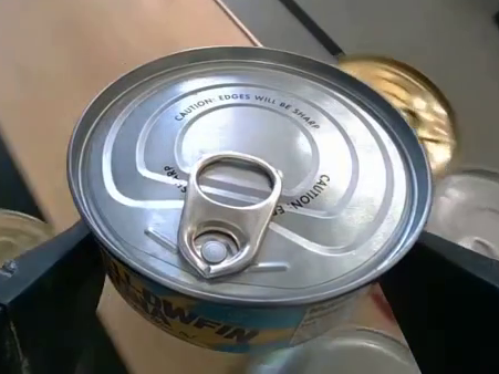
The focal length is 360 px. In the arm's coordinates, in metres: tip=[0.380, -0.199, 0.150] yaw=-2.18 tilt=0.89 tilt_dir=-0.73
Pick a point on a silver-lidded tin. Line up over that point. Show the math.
Silver-lidded tin: at (250, 203)
Spot straight below the gripper: (248, 236)
Offset right in the image ≈ -0.006 m
Offset up in the image ≈ -0.003 m
Image right, in the arm's axes = (cos(yaw), sin(yaw)) = (cos(-2.18), sin(-2.18)) = (-0.572, -0.820)
Image up, in the arm's axes = (-sin(yaw), cos(yaw)) = (0.820, -0.572)
Move = offset right · image right + offset up · image up = -0.006 · (-0.572, -0.820) + (-0.003) · (0.820, -0.572) = (0.001, 0.007) m
New position = tip + move = (0.380, -0.199) + (0.001, 0.007) = (0.381, -0.192) m
Length of the move = √(0.001² + 0.007²) = 0.007 m
Lined up already (within 0.02 m)? 0.007 < 0.02, so yes
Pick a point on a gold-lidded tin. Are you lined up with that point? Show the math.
Gold-lidded tin: at (408, 97)
Spot straight below the gripper: (248, 236)
Offset right in the image ≈ 0.114 m
Offset up in the image ≈ 0.110 m
Image right, in the arm's axes = (cos(yaw), sin(yaw)) = (cos(-2.18), sin(-2.18)) = (-0.572, -0.820)
Image up, in the arm's axes = (-sin(yaw), cos(yaw)) = (0.820, -0.572)
Move = offset right · image right + offset up · image up = 0.114 · (-0.572, -0.820) + 0.110 · (0.820, -0.572) = (0.025, -0.156) m
New position = tip + move = (0.380, -0.199) + (0.025, -0.156) = (0.405, -0.355) m
Length of the move = √(0.025² + (-0.156)²) = 0.158 m
Lined up (within 0.02 m)? 0.158 ≥ 0.02, so no
